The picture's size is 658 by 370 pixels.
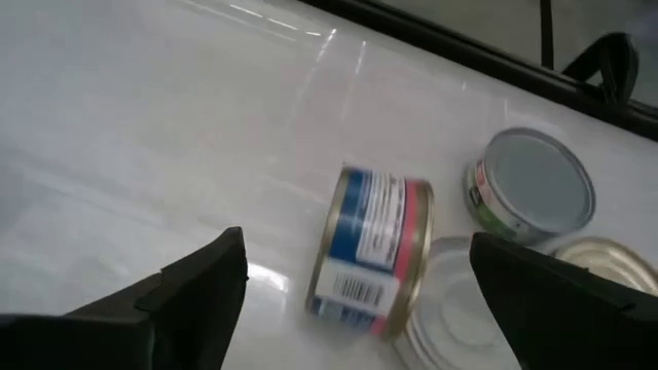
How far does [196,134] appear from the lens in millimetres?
236

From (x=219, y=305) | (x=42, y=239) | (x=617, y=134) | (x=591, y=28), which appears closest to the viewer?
(x=219, y=305)

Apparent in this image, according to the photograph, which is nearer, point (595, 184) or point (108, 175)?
point (108, 175)

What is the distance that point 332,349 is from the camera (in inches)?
7.26

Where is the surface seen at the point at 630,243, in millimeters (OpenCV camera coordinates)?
(224, 43, 248)

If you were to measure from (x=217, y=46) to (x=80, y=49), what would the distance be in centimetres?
10.1

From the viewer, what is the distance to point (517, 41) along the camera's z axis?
181.0cm

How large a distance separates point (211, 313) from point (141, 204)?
160 millimetres

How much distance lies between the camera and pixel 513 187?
0.22 m

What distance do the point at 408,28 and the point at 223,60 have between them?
178 mm

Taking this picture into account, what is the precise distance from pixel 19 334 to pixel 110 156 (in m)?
0.22

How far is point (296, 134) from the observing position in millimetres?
250

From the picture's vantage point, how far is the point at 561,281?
7.0 centimetres

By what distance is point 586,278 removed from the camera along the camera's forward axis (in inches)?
2.79

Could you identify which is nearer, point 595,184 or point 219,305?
point 219,305

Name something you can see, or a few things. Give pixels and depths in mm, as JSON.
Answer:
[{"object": "silver-topped tin", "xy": [533, 192], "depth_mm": 220}, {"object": "gold-topped tin", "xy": [612, 256], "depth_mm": 226}]

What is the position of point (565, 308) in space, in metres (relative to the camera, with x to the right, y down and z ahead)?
(0.048, 0.025, 0.068)

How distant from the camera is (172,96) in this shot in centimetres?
24.8
